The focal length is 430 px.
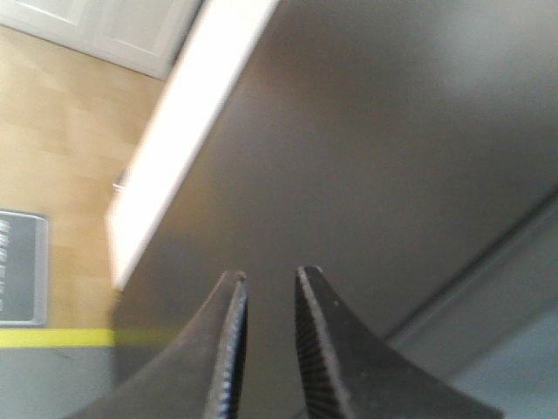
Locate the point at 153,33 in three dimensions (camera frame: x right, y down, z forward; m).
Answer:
(-0.770, -1.045, 2.867)

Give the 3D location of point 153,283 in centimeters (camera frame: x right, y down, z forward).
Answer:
(-27.2, 21.6, 100.5)

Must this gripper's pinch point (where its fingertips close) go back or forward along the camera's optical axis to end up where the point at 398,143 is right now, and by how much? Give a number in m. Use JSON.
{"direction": "forward", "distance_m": 0.365}

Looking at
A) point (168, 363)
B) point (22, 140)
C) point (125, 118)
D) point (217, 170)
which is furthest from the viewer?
point (125, 118)

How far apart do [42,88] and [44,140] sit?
0.450 m

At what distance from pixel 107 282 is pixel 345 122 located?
1.319 m

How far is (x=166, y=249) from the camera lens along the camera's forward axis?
961 mm

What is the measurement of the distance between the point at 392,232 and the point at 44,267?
1.418 metres

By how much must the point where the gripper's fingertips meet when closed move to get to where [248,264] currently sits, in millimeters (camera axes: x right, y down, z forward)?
(-34, 93, 587)

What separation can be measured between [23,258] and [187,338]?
1663 mm

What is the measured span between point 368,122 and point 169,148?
41.01 inches

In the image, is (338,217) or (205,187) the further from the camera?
(205,187)

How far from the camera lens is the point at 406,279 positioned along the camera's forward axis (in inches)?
17.42

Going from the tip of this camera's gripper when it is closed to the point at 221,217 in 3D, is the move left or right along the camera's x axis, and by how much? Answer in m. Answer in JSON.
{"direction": "left", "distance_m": 0.090}

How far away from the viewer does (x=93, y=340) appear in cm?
137.0

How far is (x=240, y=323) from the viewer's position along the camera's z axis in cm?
9.7

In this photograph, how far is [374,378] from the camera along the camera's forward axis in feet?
0.221

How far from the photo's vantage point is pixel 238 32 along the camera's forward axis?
1.139 meters

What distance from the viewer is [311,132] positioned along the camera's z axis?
624 mm

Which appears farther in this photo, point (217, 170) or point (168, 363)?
point (217, 170)

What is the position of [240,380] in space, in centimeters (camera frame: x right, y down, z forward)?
(-0.8, 4.9, 11.1)

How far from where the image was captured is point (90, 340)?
1.376 metres

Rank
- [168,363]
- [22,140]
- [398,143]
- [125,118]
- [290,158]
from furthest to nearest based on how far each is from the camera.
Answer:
[125,118]
[22,140]
[290,158]
[398,143]
[168,363]

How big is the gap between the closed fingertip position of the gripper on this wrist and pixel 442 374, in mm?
299

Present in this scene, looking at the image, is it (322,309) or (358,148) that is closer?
(322,309)

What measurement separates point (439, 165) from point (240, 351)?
0.385 m

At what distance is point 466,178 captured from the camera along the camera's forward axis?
41.0 centimetres
